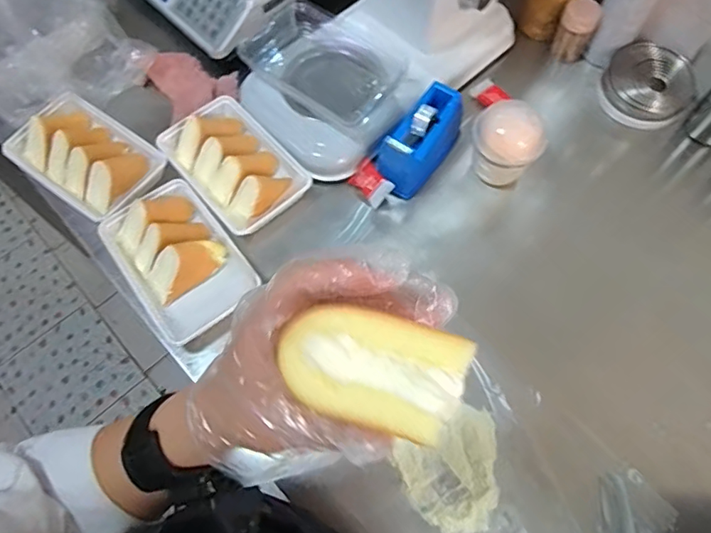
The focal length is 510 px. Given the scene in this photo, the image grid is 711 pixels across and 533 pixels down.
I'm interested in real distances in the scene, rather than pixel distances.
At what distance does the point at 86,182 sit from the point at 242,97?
246 mm

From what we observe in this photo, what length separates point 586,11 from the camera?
2.407 feet

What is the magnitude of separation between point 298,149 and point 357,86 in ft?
0.520

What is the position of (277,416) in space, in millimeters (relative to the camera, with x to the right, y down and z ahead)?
(-36, 69, 237)

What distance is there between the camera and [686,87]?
2.418 ft

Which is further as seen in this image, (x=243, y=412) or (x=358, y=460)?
(x=243, y=412)

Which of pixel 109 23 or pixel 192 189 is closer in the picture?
pixel 192 189

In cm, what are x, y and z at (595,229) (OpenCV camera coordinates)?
(44.1, -6.9, 94.6)

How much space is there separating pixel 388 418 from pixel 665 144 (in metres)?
0.804

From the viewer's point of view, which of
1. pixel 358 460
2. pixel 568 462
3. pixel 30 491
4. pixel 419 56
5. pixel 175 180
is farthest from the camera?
pixel 419 56

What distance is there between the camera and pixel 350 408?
7.91 inches

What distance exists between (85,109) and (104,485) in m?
0.600

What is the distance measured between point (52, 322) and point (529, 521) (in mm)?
1346

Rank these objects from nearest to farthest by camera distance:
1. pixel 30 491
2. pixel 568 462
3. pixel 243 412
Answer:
1. pixel 243 412
2. pixel 30 491
3. pixel 568 462

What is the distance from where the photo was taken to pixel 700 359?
0.747 meters

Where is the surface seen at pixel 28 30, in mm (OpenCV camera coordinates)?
(-444, -320, 698)

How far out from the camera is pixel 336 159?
2.309 ft

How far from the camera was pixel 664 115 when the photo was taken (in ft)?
2.400

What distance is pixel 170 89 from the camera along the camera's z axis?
29.85 inches

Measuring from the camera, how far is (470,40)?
773 mm

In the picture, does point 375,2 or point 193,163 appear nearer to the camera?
point 193,163

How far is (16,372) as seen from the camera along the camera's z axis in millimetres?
1354

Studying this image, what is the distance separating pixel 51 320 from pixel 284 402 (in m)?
1.430
